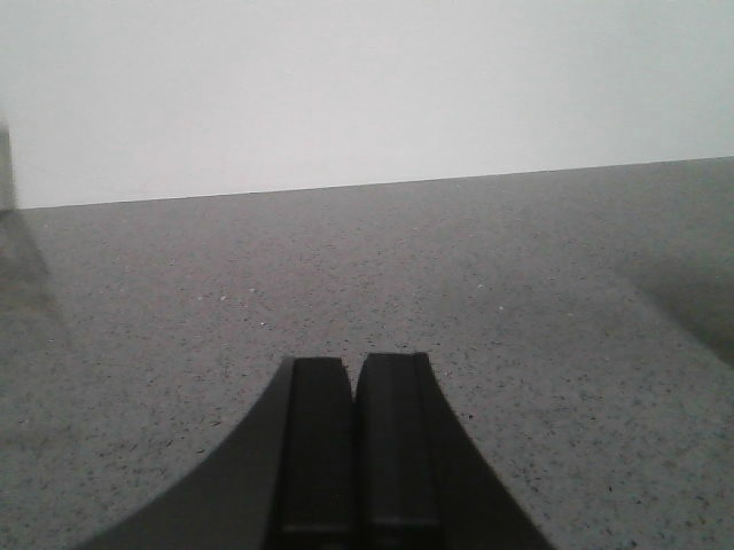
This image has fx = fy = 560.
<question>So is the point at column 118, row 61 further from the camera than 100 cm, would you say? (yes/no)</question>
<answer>no</answer>
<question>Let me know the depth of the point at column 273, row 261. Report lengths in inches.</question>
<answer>18.7 in</answer>
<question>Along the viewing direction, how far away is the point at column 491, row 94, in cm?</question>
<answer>64.0 cm</answer>
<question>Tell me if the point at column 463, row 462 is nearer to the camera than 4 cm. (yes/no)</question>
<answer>no</answer>
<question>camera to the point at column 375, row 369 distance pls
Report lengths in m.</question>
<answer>0.102 m</answer>
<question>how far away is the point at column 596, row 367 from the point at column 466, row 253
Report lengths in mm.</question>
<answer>170 mm</answer>
